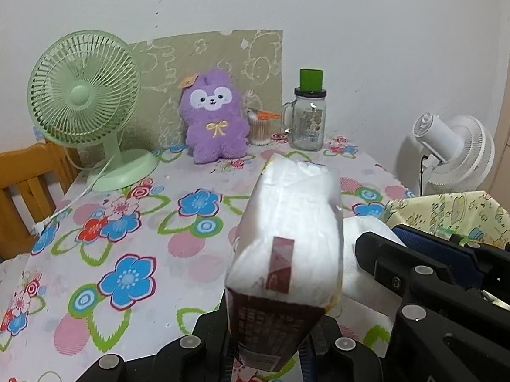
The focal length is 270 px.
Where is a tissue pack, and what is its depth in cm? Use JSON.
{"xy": [287, 241], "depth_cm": 6.0}
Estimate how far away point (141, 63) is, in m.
0.504
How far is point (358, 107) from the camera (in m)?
0.714
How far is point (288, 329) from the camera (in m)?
0.062
